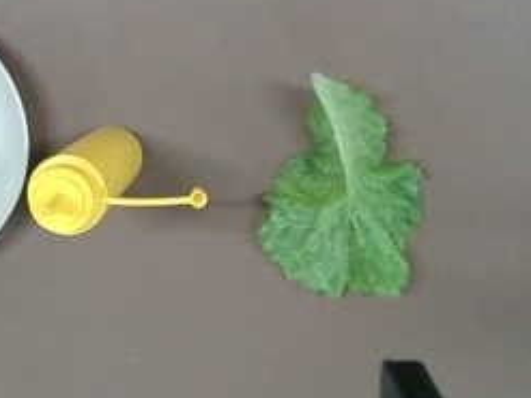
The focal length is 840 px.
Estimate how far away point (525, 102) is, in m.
0.60
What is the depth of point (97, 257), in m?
0.63
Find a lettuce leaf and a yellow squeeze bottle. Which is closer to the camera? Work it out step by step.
Lettuce leaf: pixel (345, 218), depth ≈ 59.5 cm
Yellow squeeze bottle: pixel (72, 190), depth ≈ 47.4 cm
Compare the depths: 47.4 < 59.5
Closer: yellow squeeze bottle
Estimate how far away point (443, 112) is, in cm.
60.2
